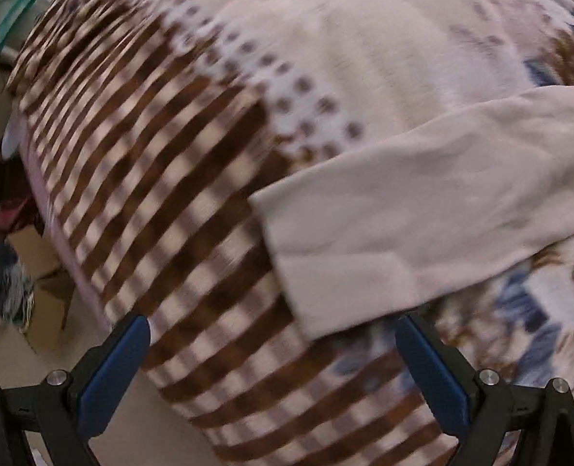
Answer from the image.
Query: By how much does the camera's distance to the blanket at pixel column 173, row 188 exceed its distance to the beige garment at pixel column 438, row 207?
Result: 4.4 centimetres
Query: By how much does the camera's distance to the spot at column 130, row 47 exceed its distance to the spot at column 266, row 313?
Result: 3.3 centimetres
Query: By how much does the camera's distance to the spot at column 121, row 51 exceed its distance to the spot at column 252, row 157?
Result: 3.4 centimetres
